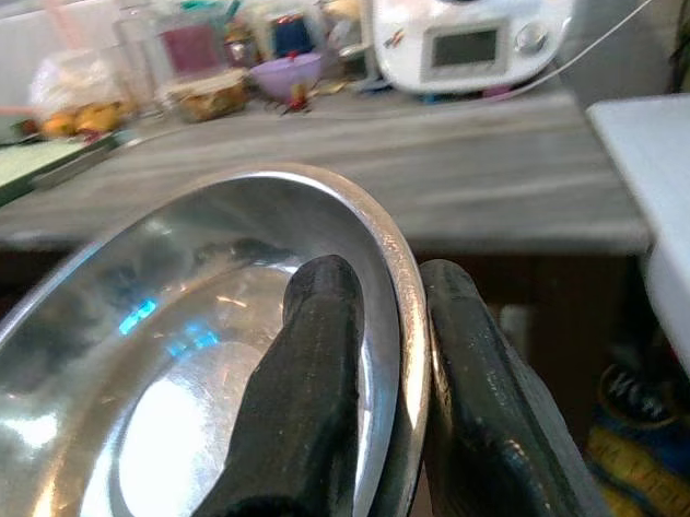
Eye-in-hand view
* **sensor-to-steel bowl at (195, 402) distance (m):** 0.149
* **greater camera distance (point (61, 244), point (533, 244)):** point (61, 244)
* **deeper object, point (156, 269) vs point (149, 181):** point (149, 181)
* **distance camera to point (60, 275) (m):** 0.159
